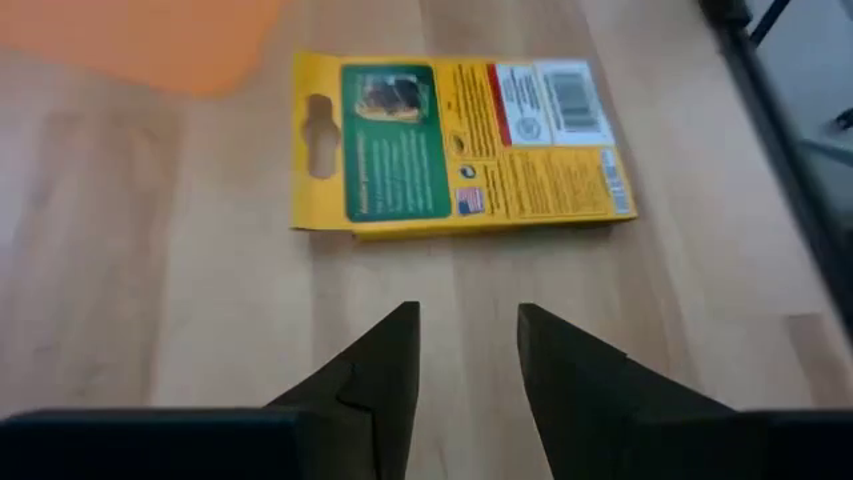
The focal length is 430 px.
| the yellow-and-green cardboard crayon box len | 0.113 metres |
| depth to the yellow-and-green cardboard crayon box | 0.148 metres |
